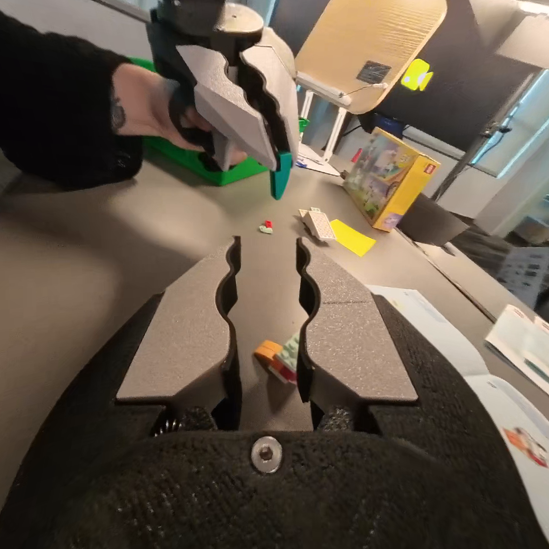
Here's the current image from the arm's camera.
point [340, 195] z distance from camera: 23.7 inches
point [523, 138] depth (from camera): 157.3 inches
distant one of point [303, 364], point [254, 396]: Point [254, 396]
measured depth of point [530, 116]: 148.5 inches
